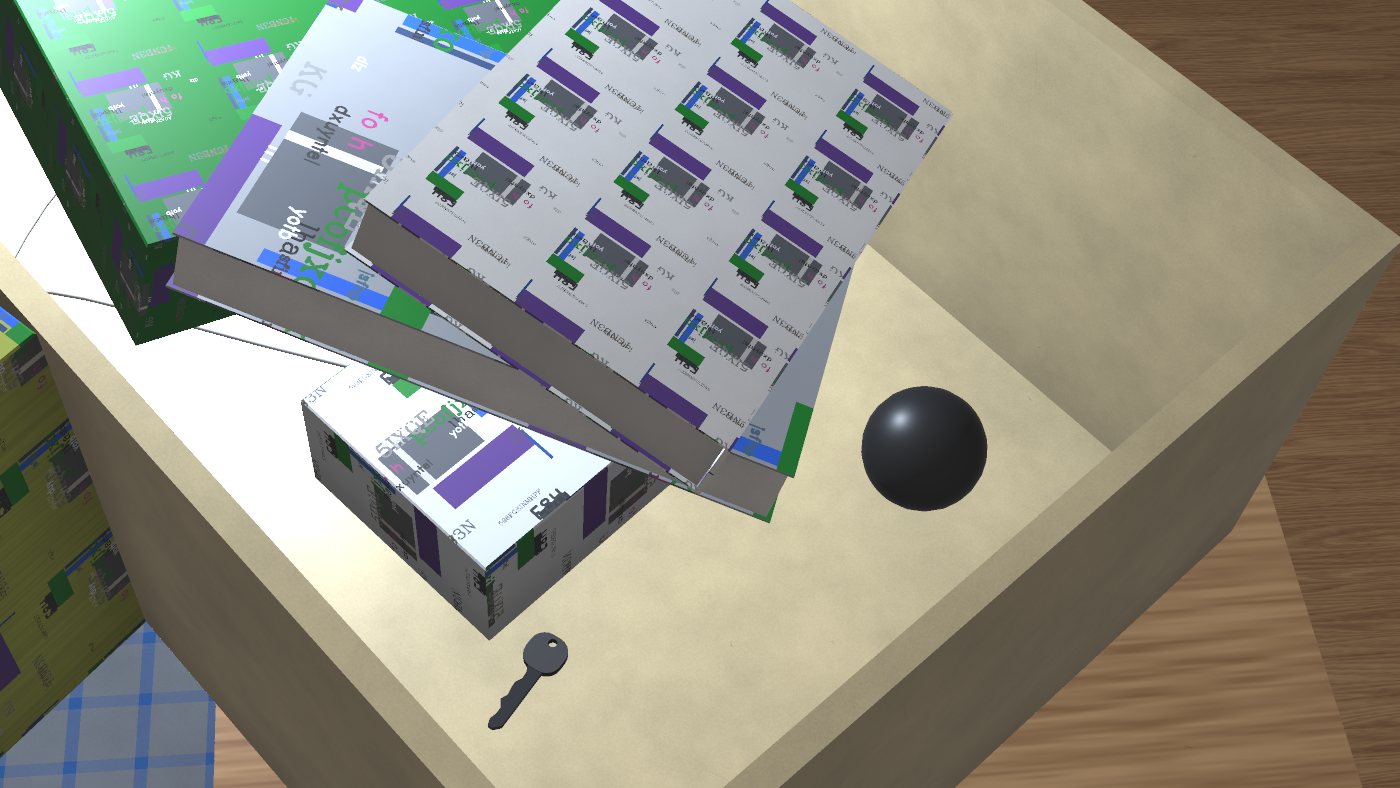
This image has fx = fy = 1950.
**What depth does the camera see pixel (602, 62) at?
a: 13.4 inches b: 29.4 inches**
b

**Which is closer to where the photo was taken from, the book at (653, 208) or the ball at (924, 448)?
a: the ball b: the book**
b

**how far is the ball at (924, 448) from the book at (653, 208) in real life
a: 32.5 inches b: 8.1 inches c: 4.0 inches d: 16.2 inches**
b

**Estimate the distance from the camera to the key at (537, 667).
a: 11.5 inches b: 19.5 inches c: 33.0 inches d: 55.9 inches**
c

